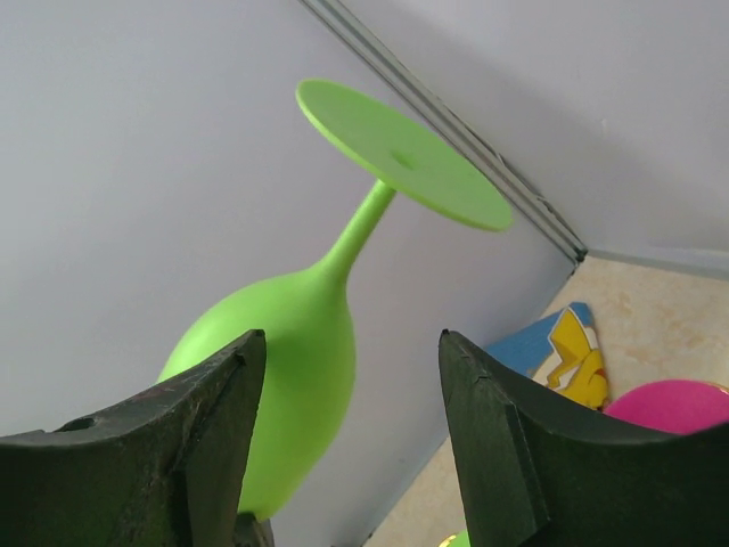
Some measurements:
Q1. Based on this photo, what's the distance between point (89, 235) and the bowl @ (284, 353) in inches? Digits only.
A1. 24.9

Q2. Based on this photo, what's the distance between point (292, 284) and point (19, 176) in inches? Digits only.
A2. 26.2

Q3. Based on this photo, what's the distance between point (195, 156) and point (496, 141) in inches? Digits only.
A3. 18.6

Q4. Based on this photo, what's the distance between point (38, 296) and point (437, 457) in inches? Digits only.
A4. 26.9

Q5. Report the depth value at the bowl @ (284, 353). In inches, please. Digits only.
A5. 5.9

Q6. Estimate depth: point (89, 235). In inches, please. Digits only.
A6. 25.6

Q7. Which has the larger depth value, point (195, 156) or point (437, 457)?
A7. point (437, 457)

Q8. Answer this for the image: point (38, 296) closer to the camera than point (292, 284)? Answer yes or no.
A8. No

